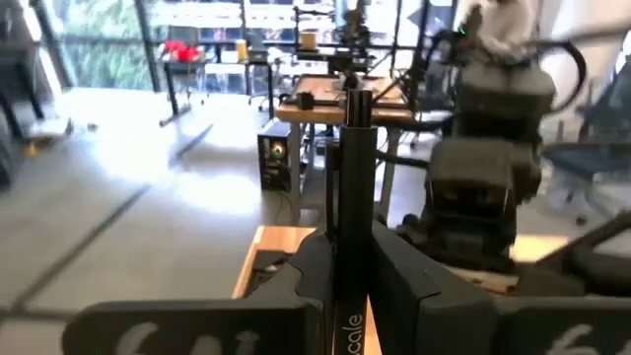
camera to the black stick at pixel (355, 148) distance pls
Answer in centimetres. Number only.
8.4
Which one is farther, camera-wise: the spot at pixel (328, 334) or the spot at pixel (117, 188)?
spot at pixel (117, 188)
Say the depth of the spot at pixel (24, 207). Answer in centimetres. Number only.
210.7
which one is more distant the spot at pixel (464, 248) or the spot at pixel (590, 132)
spot at pixel (590, 132)
Which lies at a shorter distance from the camera: the spot at pixel (229, 114) or the spot at pixel (358, 316)?
spot at pixel (358, 316)
distance from the spot at pixel (24, 207) to the black stick at pixel (355, 148), in centimetres? Number only.
282.9
how far is it the spot at pixel (590, 132) to the spot at pixel (229, 114)
Answer in centimetres. Number only.
340.7
